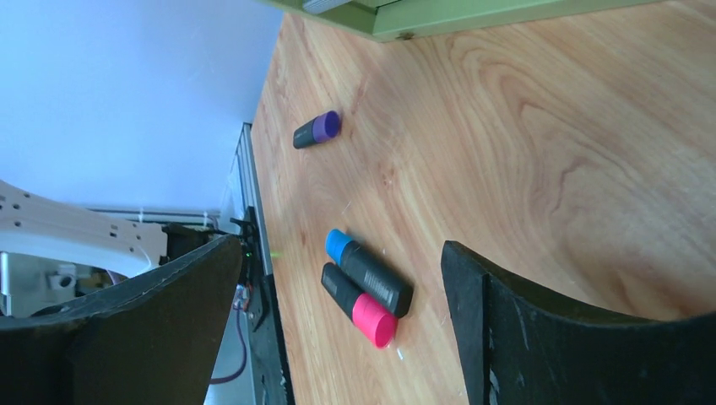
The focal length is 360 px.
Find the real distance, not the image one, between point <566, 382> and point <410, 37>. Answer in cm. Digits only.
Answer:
24.1
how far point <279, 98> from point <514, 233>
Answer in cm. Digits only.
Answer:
44.4
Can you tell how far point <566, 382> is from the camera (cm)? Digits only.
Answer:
6.0
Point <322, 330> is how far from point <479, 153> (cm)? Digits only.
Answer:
23.5
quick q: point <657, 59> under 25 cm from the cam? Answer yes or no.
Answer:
yes
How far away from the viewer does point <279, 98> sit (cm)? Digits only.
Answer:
53.8
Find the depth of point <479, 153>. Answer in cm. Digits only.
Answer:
19.5
